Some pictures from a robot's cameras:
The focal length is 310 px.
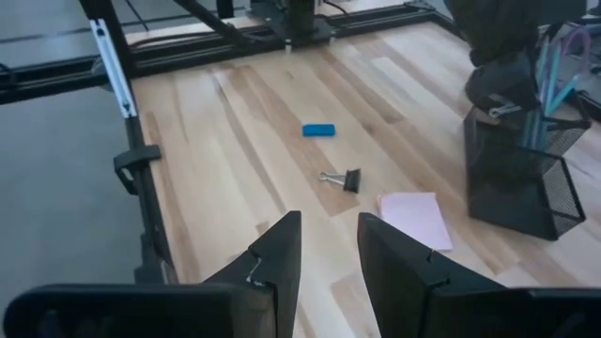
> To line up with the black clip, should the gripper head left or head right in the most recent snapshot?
Left.
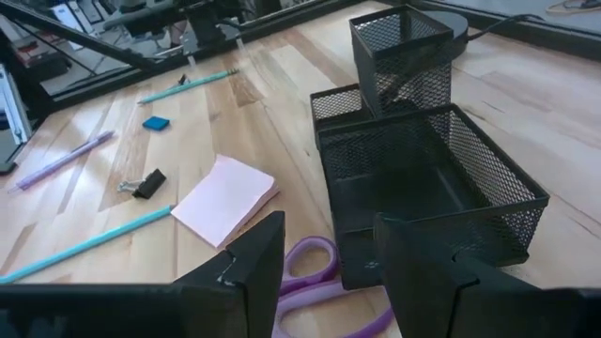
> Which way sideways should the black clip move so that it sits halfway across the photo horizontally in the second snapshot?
Right.
